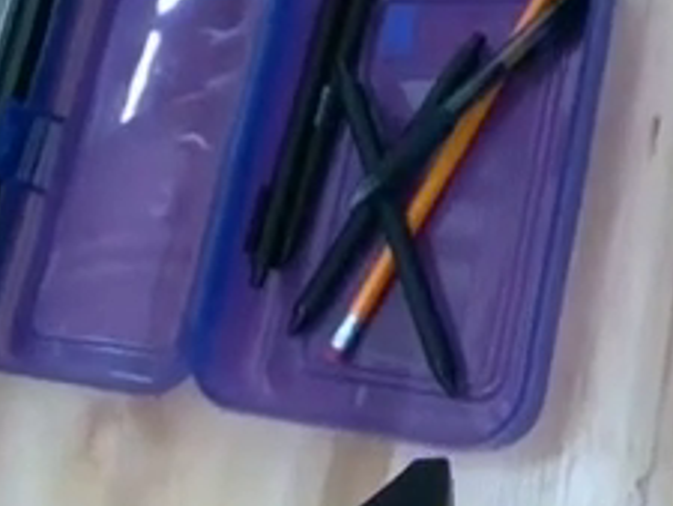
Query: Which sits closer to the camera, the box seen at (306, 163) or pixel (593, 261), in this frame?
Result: pixel (593, 261)
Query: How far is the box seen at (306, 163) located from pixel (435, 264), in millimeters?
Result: 73
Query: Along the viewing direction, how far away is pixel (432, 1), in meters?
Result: 0.422
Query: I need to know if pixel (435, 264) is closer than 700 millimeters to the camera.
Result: Yes
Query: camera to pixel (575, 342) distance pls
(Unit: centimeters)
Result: 35.0
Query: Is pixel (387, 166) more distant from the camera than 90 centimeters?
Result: No
